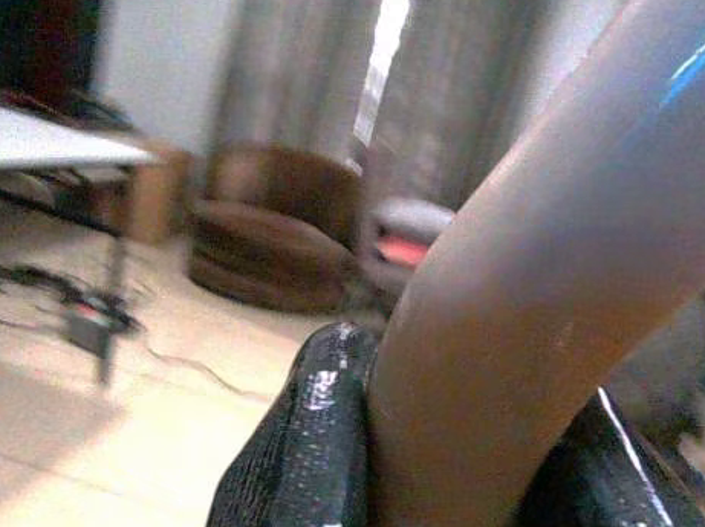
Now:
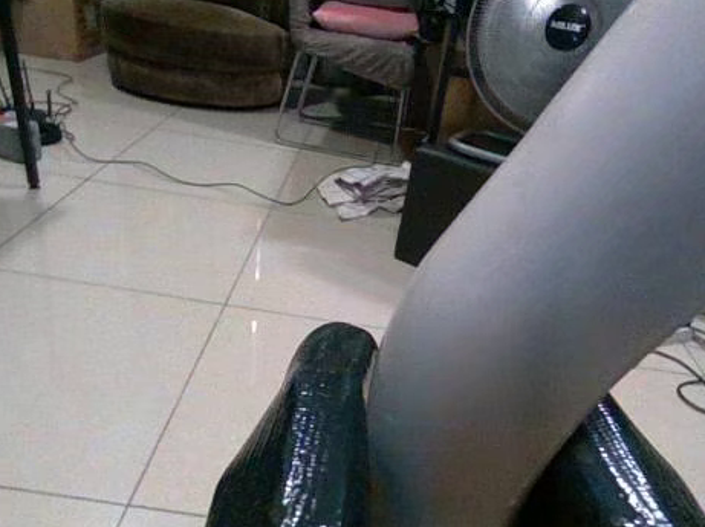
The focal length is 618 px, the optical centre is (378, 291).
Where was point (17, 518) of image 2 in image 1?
out of view
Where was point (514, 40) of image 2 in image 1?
hidden
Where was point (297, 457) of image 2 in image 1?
on the gripper
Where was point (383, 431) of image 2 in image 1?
on the gripper
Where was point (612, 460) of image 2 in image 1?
on the gripper
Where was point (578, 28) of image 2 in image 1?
hidden
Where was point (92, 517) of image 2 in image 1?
out of view
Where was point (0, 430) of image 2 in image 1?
out of view
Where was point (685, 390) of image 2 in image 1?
out of view
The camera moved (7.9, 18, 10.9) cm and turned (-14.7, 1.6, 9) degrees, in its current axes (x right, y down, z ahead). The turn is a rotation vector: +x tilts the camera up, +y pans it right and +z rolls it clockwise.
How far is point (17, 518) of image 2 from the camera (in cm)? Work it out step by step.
Match in image 1: out of view, so can't triangulate
Depth by eye ≈ 76.4 cm
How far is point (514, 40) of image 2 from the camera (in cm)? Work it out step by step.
Match in image 1: hidden, so can't triangulate
Depth by eye ≈ 119.5 cm
